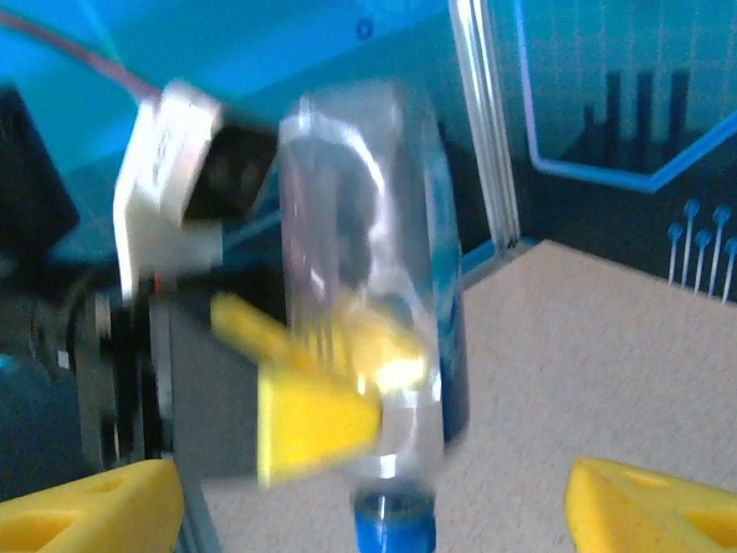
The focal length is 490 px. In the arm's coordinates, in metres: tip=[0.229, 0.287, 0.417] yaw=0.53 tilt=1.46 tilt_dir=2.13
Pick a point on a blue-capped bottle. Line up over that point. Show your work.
Blue-capped bottle: pixel (367, 201)
Going straight down, the gripper lands: below the image
Error right in the image ~ 0.007 m
Error up in the image ~ 0.072 m
Image right, in the arm's axes = (cos(yaw), sin(yaw)) = (cos(0.53), sin(0.53)) = (0.863, 0.506)
Image up, in the arm's axes = (-sin(yaw), cos(yaw)) = (-0.506, 0.863)
Move = error right * image right + error up * image up = 0.007 * (0.863, 0.506) + 0.072 * (-0.506, 0.863) = (-0.030, 0.066) m
New position = tip + move = (0.229, 0.287) + (-0.030, 0.066) = (0.199, 0.353) m
Distance to move = sqrt((-0.030)**2 + 0.066**2) = 0.072 m
Lined up before the move (within 0.02 m)? 0.072 >= 0.02, so no
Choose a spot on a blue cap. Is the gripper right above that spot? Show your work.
Blue cap: pixel (394, 522)
Going straight down, the gripper lands: below the image
Error right in the image ~ -0.012 m
Error up in the image ~ 0.037 m
Image right, in the arm's axes = (cos(yaw), sin(yaw)) = (cos(0.53), sin(0.53)) = (0.863, 0.506)
Image up, in the arm's axes = (-sin(yaw), cos(yaw)) = (-0.506, 0.863)
Move = error right * image right + error up * image up = -0.012 * (0.863, 0.506) + 0.037 * (-0.506, 0.863) = (-0.029, 0.026) m
New position = tip + move = (0.229, 0.287) + (-0.029, 0.026) = (0.200, 0.313) m
Distance to move = sqrt((-0.029)**2 + 0.026**2) = 0.039 m
Lined up (within 0.02 m)? 0.039 >= 0.02, so no
